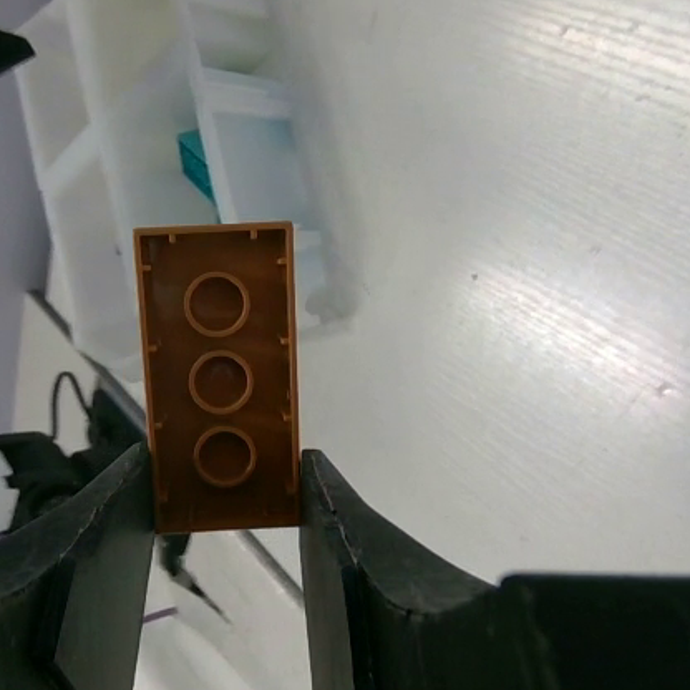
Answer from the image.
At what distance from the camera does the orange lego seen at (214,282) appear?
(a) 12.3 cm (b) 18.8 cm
a
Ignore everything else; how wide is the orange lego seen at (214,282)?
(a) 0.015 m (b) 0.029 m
b
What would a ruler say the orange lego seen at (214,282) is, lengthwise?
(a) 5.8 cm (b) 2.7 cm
a
